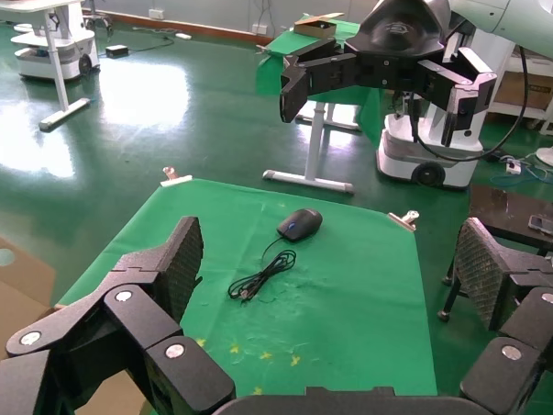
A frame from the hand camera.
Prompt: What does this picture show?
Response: A gripper's dark jaws frame a table covered in green cloth with a black wired computer mouse on it, with another robot arm and white equipment in the room behind.

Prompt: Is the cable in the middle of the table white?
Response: No, it's black.

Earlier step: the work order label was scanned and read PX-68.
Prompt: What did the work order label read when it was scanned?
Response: PX-68

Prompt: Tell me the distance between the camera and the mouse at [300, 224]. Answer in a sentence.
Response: The camera sees the mouse at [300, 224] at a depth of 0.83m.

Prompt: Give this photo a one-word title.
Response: Workspace

